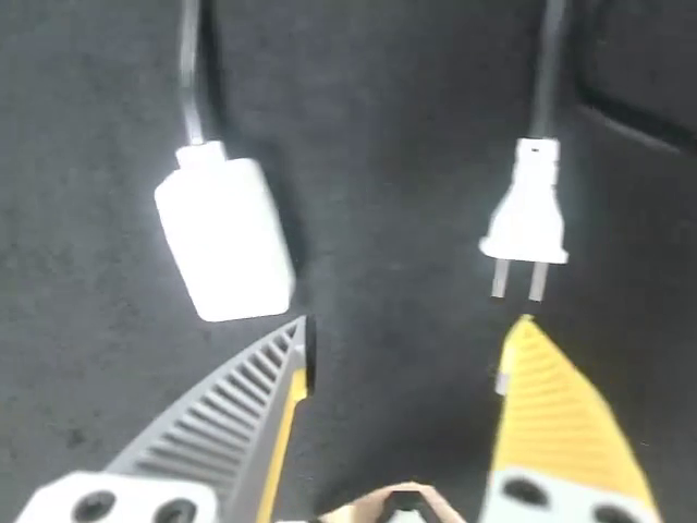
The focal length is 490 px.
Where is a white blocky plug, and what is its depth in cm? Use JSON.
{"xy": [219, 215], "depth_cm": 14.4}
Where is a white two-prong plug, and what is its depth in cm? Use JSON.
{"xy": [526, 228], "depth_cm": 16.1}
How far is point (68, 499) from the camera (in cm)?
6.9
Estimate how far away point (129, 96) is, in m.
0.148
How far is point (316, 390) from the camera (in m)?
0.196
